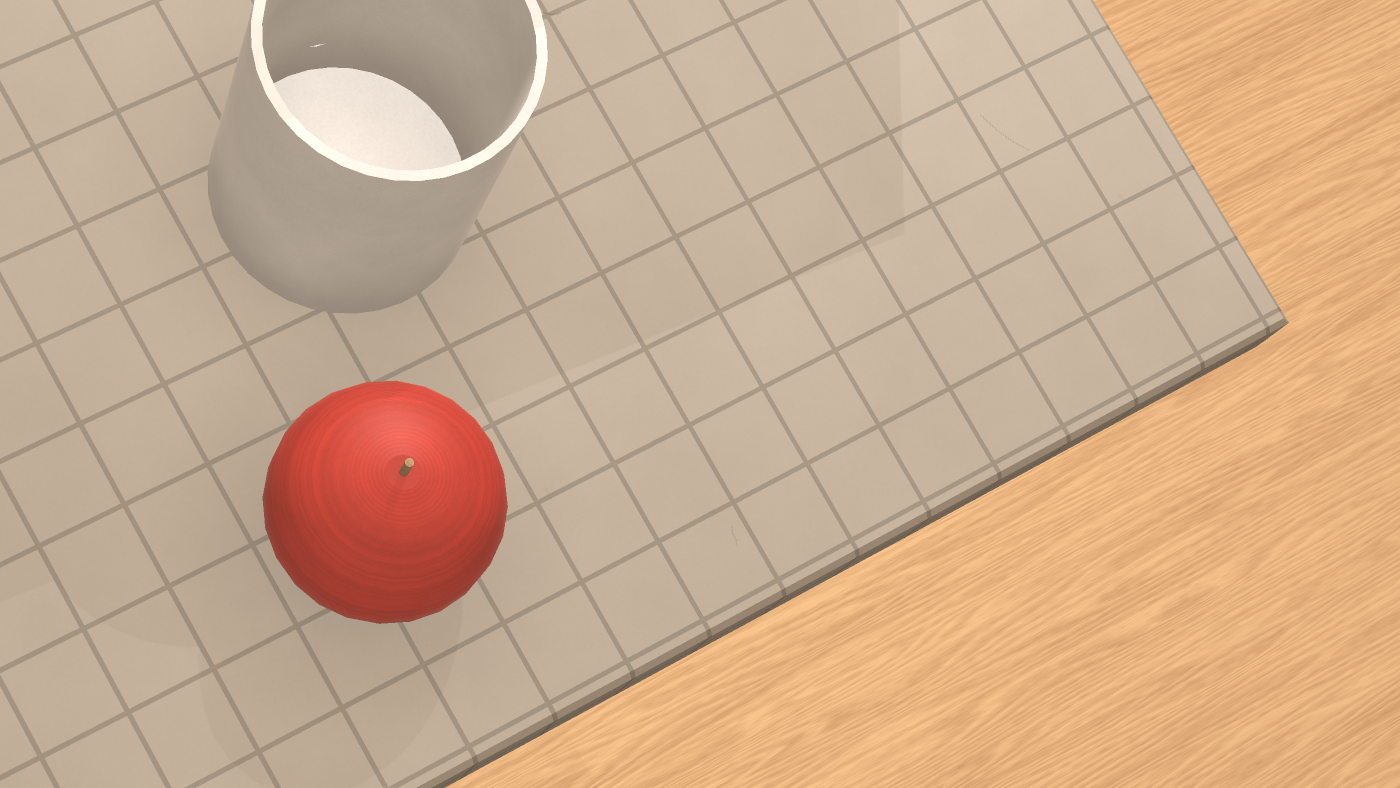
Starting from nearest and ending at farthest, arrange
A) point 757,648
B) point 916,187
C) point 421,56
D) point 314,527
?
point 314,527 < point 421,56 < point 916,187 < point 757,648

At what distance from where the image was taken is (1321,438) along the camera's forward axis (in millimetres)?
1726

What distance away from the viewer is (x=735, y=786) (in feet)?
5.200

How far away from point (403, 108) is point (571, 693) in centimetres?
18.6

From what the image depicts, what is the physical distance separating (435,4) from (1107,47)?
24.6 centimetres

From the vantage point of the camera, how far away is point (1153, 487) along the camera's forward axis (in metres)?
1.692

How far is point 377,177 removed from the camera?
0.831 metres

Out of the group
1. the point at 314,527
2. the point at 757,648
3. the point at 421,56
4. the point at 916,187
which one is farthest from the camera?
the point at 757,648

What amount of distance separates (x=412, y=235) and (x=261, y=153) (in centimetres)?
4.9

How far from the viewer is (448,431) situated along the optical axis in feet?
2.860

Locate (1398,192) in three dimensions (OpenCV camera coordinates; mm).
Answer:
(398, -115, 1784)

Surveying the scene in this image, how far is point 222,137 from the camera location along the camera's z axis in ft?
2.952

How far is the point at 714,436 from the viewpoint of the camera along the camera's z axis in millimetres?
955

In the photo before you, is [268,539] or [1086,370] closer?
[268,539]

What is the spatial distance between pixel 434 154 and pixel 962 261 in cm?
17.1

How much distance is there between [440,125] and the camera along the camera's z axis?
3.142 feet

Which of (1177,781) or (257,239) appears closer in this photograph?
(257,239)

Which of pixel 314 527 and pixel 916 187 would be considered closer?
pixel 314 527

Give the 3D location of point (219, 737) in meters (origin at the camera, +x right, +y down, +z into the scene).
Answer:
(-0.137, 0.098, 0.891)

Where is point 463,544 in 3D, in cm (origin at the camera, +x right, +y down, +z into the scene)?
(-6.6, 4.2, 86.8)

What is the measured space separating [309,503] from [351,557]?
0.019 metres

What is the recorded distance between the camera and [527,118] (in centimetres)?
84.7

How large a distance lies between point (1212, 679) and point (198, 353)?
871 millimetres
